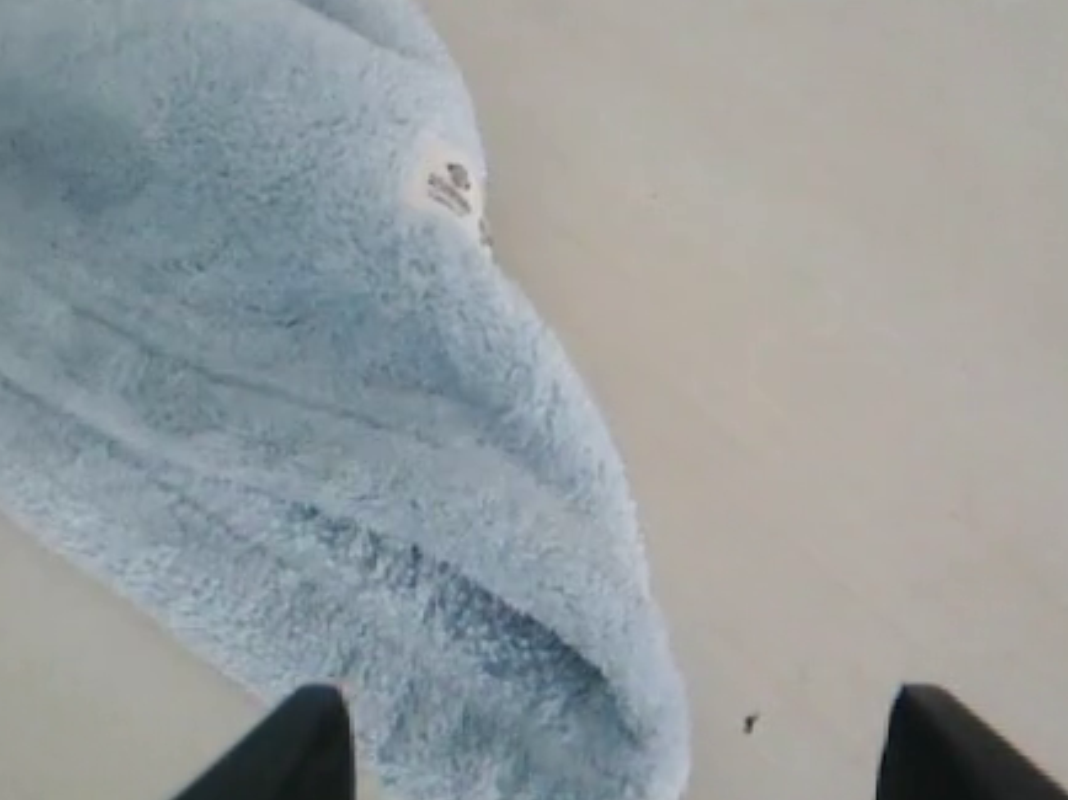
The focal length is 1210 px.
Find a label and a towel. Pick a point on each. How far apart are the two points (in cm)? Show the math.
Label: at (441, 185), depth ~ 19.4 cm
Towel: at (178, 291), depth ~ 20.4 cm
Difference in the image plane ~ 4.8 cm
Depth difference = 20.4 - 19.4 = 1.0 cm
Total distance = sqrt(difference in the image plane**2 + depth difference**2) = sqrt(4.8**2 + 1.0**2) = 4.9 cm
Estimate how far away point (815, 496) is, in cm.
19.3
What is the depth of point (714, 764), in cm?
18.0
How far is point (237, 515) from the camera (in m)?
0.201
